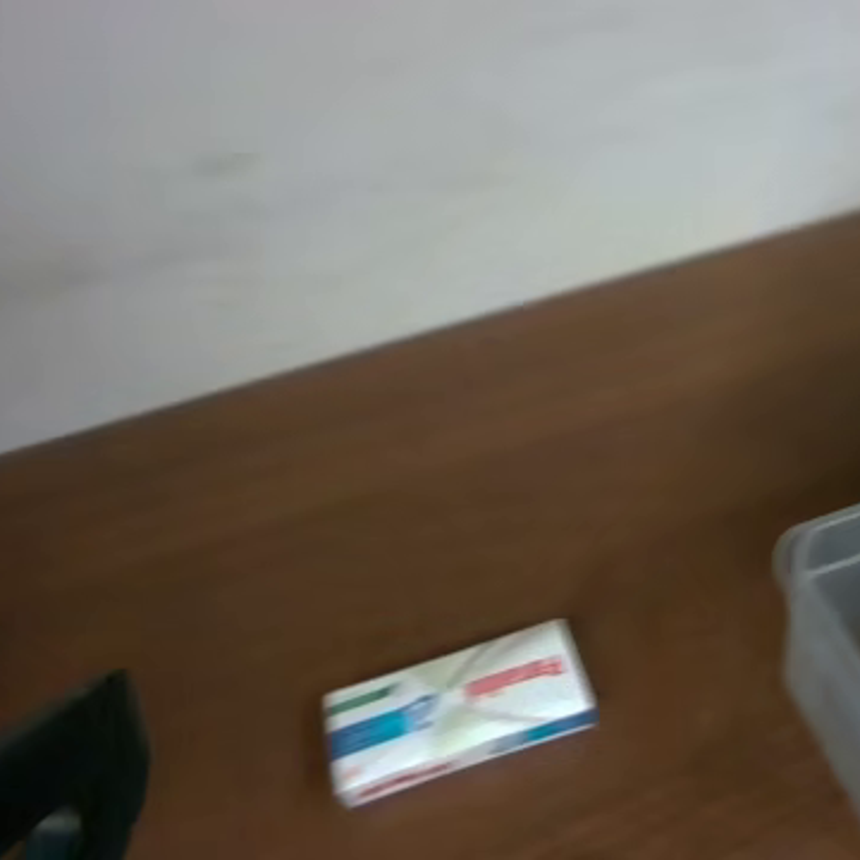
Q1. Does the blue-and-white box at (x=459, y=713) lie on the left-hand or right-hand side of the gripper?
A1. left

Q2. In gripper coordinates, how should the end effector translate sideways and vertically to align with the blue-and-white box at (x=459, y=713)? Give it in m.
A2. left by 0.031 m, down by 0.210 m

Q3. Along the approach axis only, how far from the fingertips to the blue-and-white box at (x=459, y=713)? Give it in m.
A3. about 0.201 m

